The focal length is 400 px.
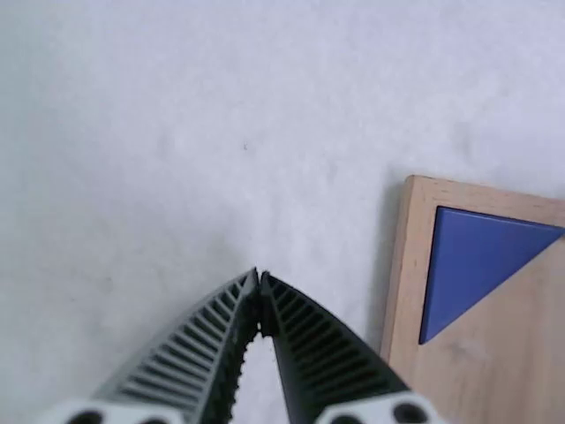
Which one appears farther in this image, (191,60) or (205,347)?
(191,60)

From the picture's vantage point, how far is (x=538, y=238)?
0.468ft

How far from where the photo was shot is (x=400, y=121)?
0.490 ft

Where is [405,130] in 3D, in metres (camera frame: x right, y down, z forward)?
(0.046, -0.031, 0.149)

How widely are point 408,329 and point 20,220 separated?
0.459 ft

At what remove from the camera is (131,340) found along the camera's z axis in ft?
0.460

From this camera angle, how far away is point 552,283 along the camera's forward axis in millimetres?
149

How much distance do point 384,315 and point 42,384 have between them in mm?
122

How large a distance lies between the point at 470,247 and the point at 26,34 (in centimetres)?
17.5

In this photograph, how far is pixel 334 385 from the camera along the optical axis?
0.083 metres

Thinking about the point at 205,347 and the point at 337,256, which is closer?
the point at 205,347

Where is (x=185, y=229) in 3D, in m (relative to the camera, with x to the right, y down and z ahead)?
(-0.035, 0.006, 0.143)

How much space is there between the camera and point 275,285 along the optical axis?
117 mm

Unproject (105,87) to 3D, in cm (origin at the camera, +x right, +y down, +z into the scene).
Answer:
(-6.3, -4.5, 14.4)

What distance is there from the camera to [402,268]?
0.451ft

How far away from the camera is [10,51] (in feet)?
0.467

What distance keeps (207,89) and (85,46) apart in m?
0.046

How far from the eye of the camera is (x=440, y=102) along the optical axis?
0.494 ft

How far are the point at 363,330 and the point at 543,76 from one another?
119 mm

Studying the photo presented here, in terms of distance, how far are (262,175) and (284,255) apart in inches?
1.20
